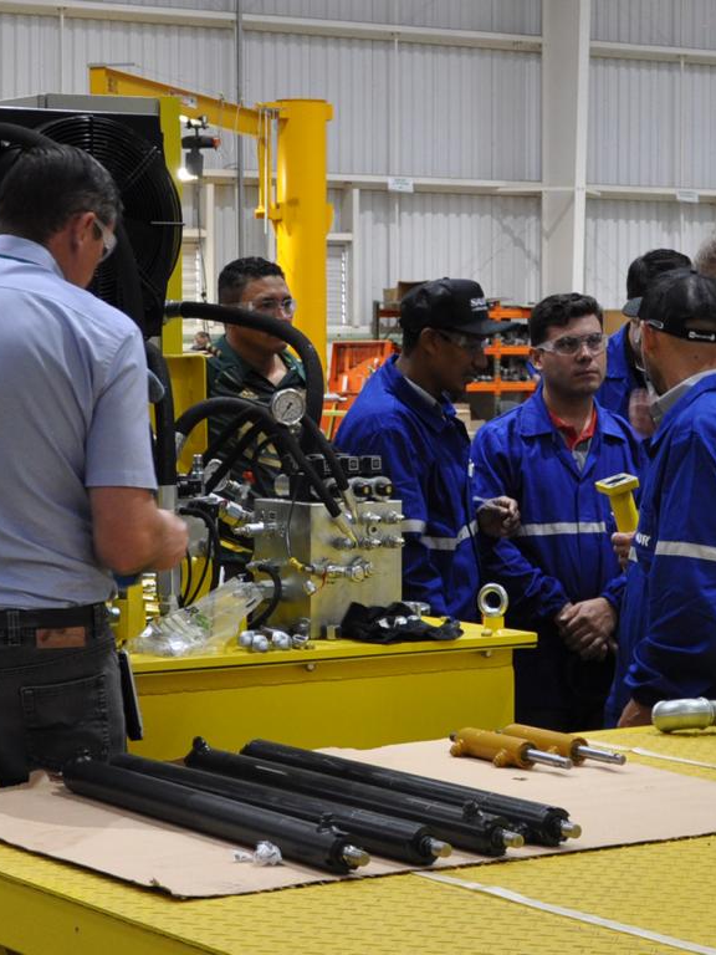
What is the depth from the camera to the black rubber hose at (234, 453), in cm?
352.0
